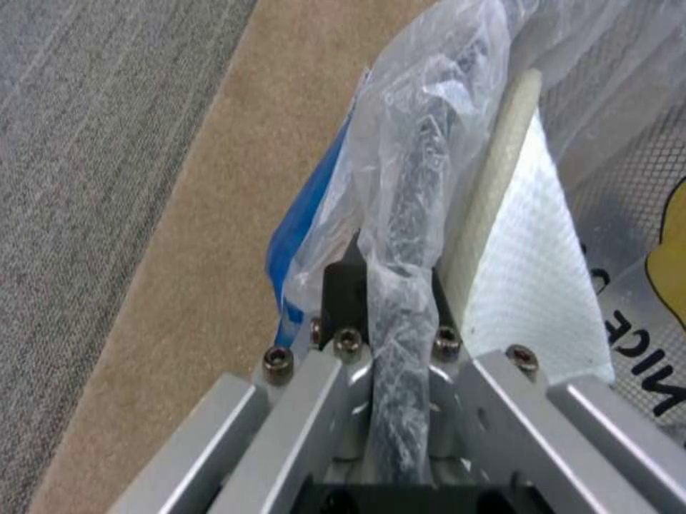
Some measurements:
Prompt: What's the distance to the spot at (256, 282) from the camera position?
A) 554 mm
B) 392 mm
C) 277 mm
D) 196 mm
Response: B

Prompt: Depth-wise, which is further back, the spot at (611, 72) or the spot at (120, 92)?
A) the spot at (120, 92)
B) the spot at (611, 72)
Response: A

Prompt: whether the spot at (528, 310) is farther from the viewer than the spot at (88, 450)
A) No
B) Yes
Response: A

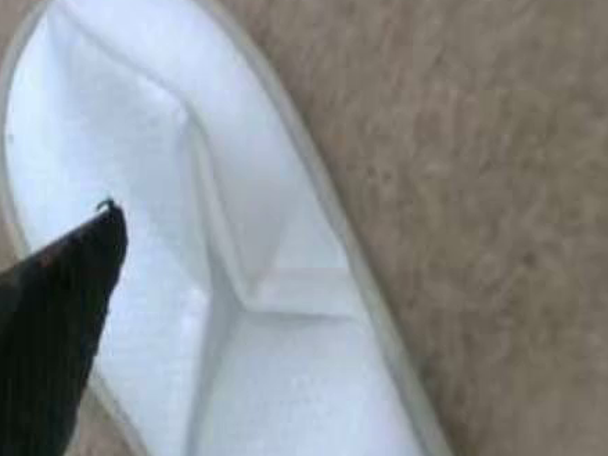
Prompt: What's the distance to the spot at (7, 203) from the camera position?
A) 73 mm
B) 516 mm
C) 141 mm
D) 269 mm
Response: D

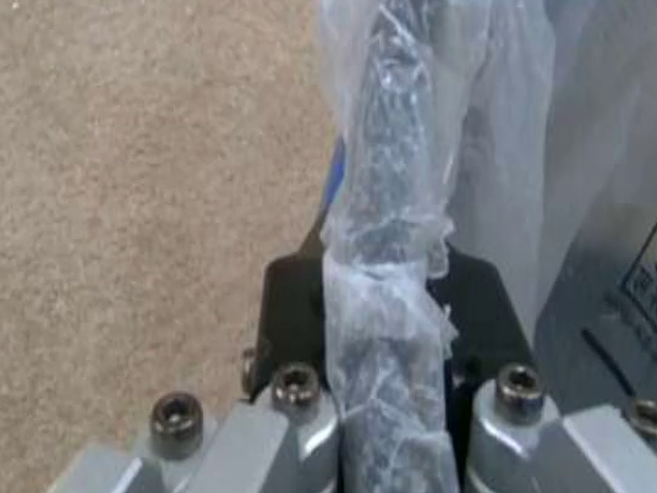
Prompt: What's the distance to the spot at (245, 186) from the camera position?
A) 165 mm
B) 76 mm
C) 357 mm
Response: C

